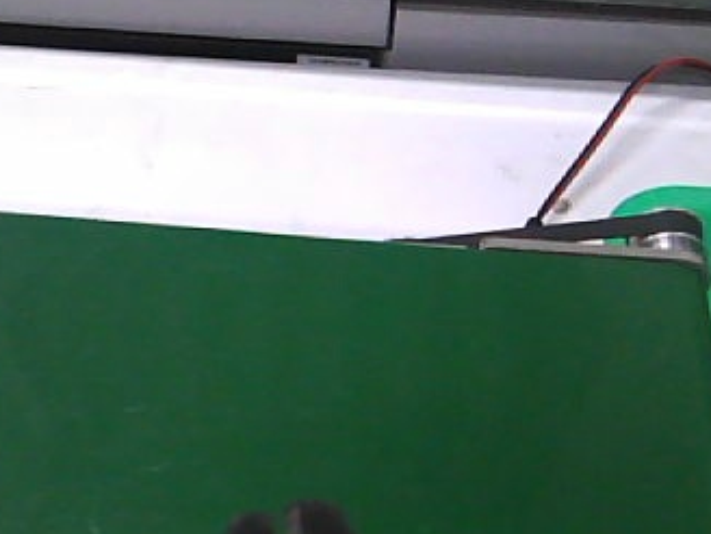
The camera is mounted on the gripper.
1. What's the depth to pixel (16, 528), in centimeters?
30.4 centimeters or so.
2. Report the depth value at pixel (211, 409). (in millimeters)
Somewhere near 335 millimeters.
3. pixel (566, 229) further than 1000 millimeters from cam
No
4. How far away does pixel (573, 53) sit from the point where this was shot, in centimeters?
About 55.2 centimeters from the camera.
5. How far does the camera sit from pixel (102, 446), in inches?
Around 12.8 inches.
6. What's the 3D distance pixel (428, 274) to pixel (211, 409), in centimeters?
Straight line: 9.2 centimeters.
